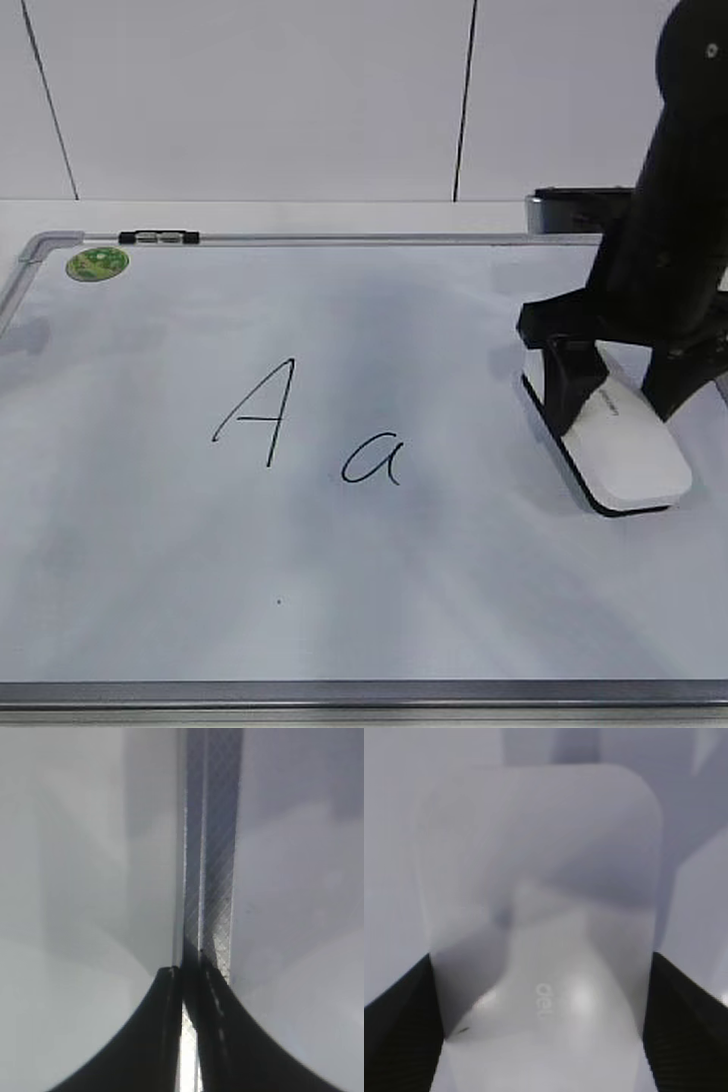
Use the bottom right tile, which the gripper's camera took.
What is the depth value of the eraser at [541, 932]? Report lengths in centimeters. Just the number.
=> 10.0
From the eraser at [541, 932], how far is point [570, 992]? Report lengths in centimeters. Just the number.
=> 2.0
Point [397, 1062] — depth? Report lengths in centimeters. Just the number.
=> 7.7
